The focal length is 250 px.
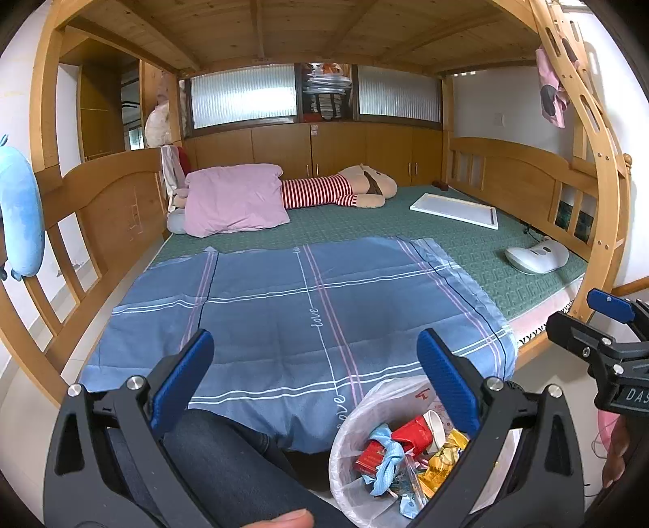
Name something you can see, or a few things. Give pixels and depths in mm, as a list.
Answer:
- dark-trousered leg [227, 459]: 207 mm
- blue sheet [308, 309]: 607 mm

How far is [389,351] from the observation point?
46.7 centimetres

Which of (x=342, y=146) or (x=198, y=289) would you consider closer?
(x=198, y=289)

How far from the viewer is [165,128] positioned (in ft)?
4.02

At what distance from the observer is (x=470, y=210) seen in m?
1.23

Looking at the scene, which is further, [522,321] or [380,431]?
[522,321]

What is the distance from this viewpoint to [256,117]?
1457mm

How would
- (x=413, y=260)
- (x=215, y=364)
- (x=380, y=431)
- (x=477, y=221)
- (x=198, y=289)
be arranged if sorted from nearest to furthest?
(x=380, y=431) → (x=215, y=364) → (x=198, y=289) → (x=413, y=260) → (x=477, y=221)

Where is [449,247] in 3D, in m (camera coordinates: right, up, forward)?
(0.519, 0.051, 0.859)

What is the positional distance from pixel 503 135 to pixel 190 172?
204.1cm

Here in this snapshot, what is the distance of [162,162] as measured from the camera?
108.1cm

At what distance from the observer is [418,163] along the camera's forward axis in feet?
5.59

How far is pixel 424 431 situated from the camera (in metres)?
0.32

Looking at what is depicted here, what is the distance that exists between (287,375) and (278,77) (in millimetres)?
1729

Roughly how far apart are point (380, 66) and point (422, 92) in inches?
17.41

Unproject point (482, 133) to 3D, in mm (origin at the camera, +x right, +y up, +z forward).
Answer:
(1161, 877, 1256)

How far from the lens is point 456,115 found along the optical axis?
1453 mm

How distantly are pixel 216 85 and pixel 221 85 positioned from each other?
1.53 inches
